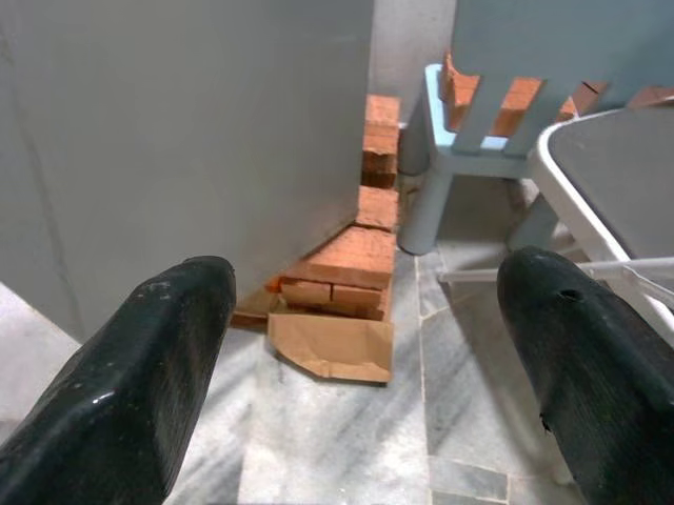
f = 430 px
more remote of the bricks at pixel (354, 263) and pixel (594, 168)	the bricks at pixel (354, 263)
which nearer pixel (592, 364) or pixel (455, 392)	pixel (592, 364)
estimated depth of pixel (650, 285)	0.395 meters
pixel (50, 181) rearward offset from pixel (630, 407)	0.253 meters
the bricks at pixel (354, 263) → pixel (50, 181) length	0.483 meters
pixel (507, 287) distance from lens	0.098 meters
